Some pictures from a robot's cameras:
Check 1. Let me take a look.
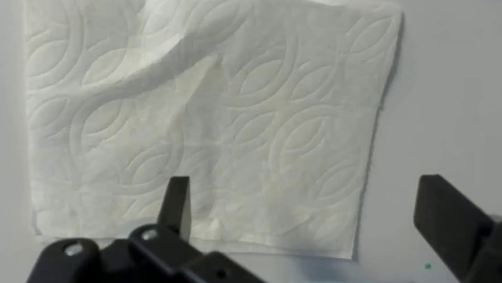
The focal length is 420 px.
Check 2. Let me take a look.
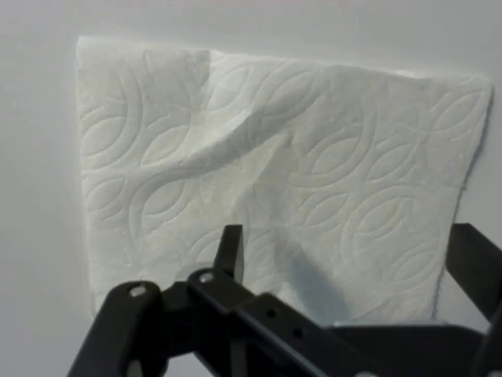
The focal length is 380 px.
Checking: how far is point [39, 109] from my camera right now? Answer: Approximately 0.173 metres.
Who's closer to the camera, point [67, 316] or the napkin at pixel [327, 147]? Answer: The napkin at pixel [327, 147].
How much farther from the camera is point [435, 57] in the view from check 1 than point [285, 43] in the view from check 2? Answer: 0.064 metres.
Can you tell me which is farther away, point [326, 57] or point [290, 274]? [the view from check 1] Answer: Point [290, 274].
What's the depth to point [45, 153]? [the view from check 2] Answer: Approximately 0.180 metres.
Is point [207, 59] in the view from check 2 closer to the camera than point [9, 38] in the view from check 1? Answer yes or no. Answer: Yes.
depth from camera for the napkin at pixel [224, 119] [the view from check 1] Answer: Approximately 0.219 metres.
